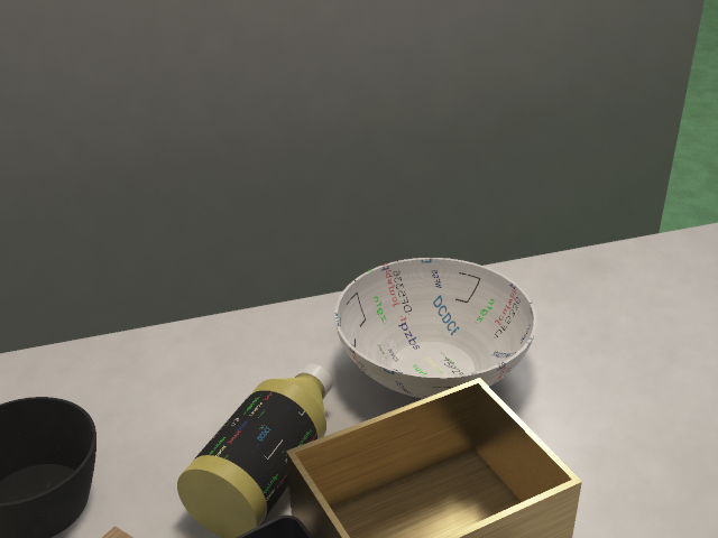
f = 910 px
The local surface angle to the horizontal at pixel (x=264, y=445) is 31°.
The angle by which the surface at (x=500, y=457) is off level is 90°.
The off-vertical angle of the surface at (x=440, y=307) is 45°.
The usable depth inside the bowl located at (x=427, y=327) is 6.2 centimeters.
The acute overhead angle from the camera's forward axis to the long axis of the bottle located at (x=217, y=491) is 26°.
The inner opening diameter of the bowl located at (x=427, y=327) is 16.9 centimeters.
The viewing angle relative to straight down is 56°.
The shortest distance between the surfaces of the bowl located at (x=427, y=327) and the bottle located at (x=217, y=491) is 2.3 centimeters.
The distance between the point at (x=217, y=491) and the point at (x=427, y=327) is 28.9 centimeters.
